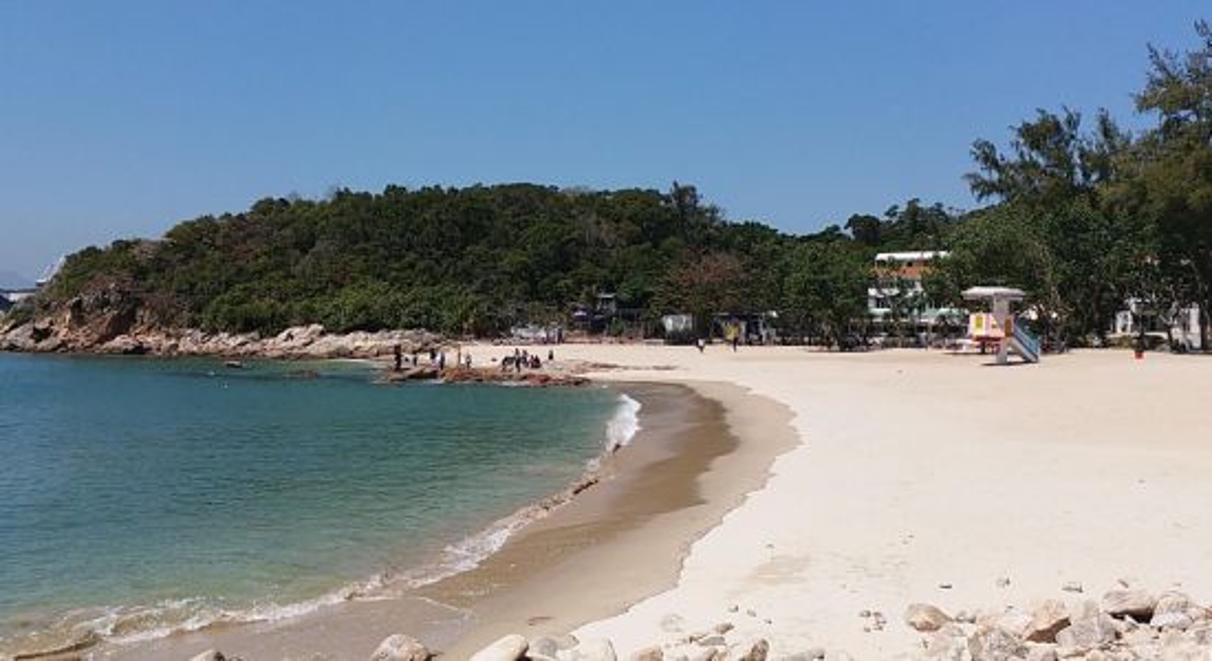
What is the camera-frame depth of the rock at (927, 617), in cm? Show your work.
Opposite edges: (906, 610), (950, 621)
Actual size across the view ≈ 36.1 cm
Size in the image = √((950 − 906)² + (621 − 610)²) = 45 px
Focal length ≈ 1010 px
Distance from the camera = focal length × actual size / size in the image = 1010 × 36.1 / 45 = 810.2 cm
